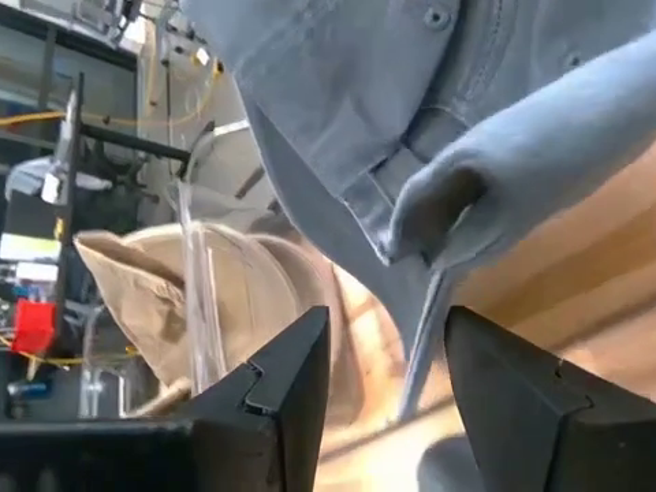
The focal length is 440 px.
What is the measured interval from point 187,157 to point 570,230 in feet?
11.047

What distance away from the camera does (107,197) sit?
3874 mm

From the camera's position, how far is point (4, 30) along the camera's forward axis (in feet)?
13.092

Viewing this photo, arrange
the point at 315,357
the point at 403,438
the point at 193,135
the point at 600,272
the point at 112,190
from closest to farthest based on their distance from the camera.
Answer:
the point at 315,357 → the point at 600,272 → the point at 403,438 → the point at 193,135 → the point at 112,190

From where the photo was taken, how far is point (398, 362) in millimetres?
251

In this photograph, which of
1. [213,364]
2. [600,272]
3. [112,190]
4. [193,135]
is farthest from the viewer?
[112,190]

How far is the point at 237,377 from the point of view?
0.069m

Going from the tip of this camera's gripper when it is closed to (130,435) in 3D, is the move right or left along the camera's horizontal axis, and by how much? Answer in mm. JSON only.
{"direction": "left", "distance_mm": 32}

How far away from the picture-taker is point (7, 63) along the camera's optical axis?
3.962 metres

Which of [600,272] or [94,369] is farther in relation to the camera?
[94,369]

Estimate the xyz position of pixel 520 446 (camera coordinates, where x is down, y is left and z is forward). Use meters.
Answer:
(0.032, -0.030, 0.068)

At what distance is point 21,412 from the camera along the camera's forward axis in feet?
9.943

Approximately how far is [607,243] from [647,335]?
37mm

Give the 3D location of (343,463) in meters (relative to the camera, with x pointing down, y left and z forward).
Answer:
(0.137, -0.010, 0.277)

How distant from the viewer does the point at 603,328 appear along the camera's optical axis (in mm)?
168

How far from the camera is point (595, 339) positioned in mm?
170

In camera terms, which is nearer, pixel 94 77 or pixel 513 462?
pixel 513 462

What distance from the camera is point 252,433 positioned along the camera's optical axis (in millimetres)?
48

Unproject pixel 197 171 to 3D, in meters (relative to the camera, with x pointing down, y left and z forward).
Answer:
(-0.512, 0.891, 3.108)

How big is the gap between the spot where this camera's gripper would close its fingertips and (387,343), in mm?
158

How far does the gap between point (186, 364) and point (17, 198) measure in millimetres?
2509

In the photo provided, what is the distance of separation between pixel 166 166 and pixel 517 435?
12.813 feet

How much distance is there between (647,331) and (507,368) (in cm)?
12.3

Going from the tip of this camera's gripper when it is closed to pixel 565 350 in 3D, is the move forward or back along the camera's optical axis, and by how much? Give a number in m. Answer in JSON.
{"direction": "forward", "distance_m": 0.070}

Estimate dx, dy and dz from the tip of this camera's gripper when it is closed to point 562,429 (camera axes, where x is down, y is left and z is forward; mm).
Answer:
(5, -14, -52)

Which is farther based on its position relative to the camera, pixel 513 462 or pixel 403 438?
pixel 403 438

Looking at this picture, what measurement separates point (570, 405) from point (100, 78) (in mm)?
5089
